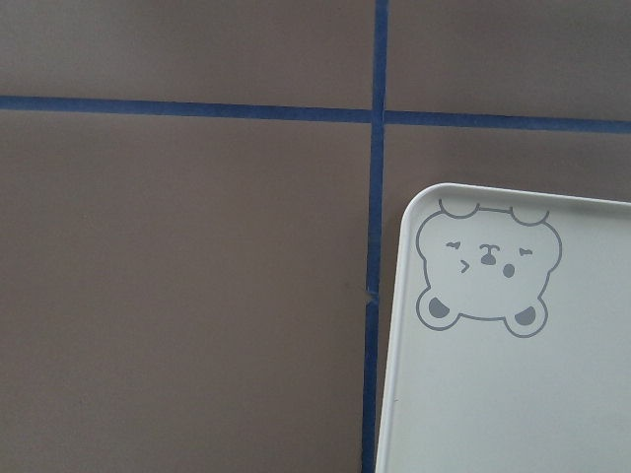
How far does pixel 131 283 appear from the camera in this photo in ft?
1.111

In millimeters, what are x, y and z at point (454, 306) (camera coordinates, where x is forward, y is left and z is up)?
(347, -104, -51)

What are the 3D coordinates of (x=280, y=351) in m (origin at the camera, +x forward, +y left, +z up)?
(0.344, 0.027, -0.084)

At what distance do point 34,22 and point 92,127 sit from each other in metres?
0.087

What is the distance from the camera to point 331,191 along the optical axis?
1.127 ft

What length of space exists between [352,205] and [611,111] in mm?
214

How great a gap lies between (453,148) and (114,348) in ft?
0.963

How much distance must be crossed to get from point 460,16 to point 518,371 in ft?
0.896

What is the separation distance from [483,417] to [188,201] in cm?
27.5

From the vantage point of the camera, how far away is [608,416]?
35.3 centimetres

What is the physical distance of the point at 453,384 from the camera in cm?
34.6

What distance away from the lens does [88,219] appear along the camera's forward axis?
1.105 ft

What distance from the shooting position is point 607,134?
1.156ft

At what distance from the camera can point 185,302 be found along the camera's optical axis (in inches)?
13.41

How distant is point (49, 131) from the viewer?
1.096 feet

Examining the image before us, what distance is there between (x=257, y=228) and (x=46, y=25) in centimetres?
21.3

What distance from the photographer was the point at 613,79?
1.152ft

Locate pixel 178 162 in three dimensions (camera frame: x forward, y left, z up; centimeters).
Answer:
(33.9, 10.1, 5.7)
